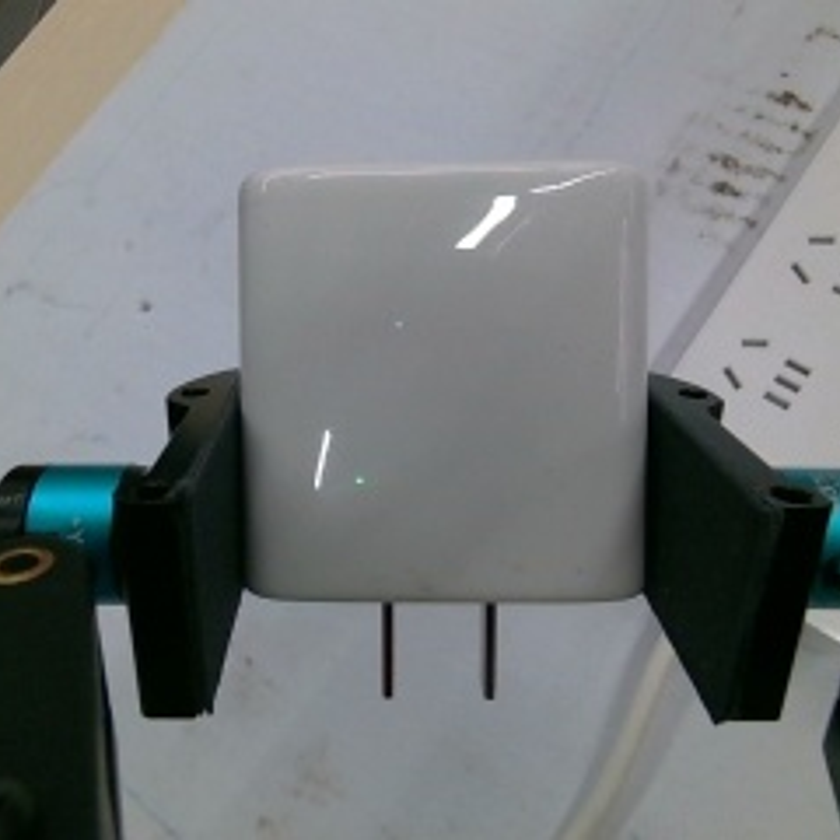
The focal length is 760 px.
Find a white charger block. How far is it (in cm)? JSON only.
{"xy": [442, 295], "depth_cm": 7.6}
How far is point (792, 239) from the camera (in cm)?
24.4
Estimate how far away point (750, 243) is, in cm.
27.5
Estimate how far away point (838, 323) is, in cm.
23.3
